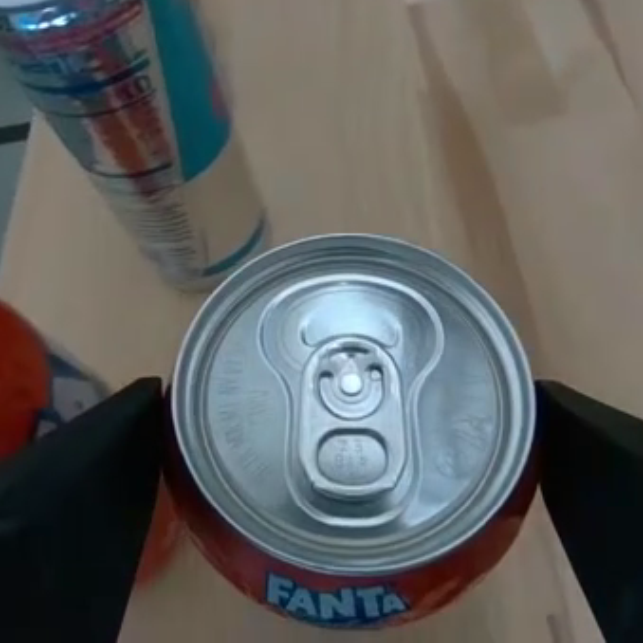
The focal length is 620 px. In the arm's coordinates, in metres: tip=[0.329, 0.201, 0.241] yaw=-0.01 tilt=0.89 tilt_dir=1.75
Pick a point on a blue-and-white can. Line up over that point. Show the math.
Blue-and-white can: at (124, 114)
Going straight down, the gripper lands at: (364, 414)
Offset right in the picture ≈ -0.061 m
Offset up in the picture ≈ 0.090 m
Picture right, in the arm's axes = (cos(yaw), sin(yaw)) = (cos(-0.01), sin(-0.01)) = (1.000, -0.010)
Picture up, in the arm's axes = (-sin(yaw), cos(yaw)) = (0.010, 1.000)
Move = offset right × picture right + offset up × picture up = -0.061 × (1.000, -0.010) + 0.090 × (0.010, 1.000) = (-0.060, 0.091) m
Goal = tip + move = (0.329, 0.201) + (-0.060, 0.091) = (0.269, 0.292) m
Length of the move = √((-0.060)² + 0.091²) = 0.109 m
Lined up already (within 0.02 m)? 0.109 ≥ 0.02, so no
